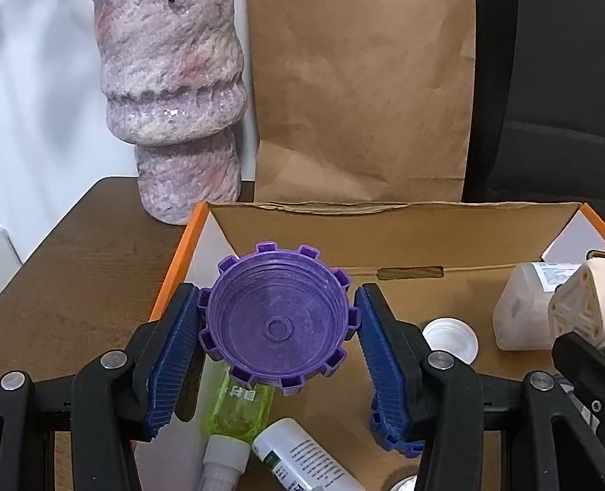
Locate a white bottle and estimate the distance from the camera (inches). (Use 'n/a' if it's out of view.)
(x=308, y=463), 6 inches
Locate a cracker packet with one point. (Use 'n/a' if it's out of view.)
n/a
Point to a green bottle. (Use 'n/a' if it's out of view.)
(x=241, y=405)
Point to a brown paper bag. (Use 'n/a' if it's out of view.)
(x=361, y=72)
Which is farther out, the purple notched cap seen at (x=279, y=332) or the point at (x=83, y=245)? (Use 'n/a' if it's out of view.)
point at (x=83, y=245)
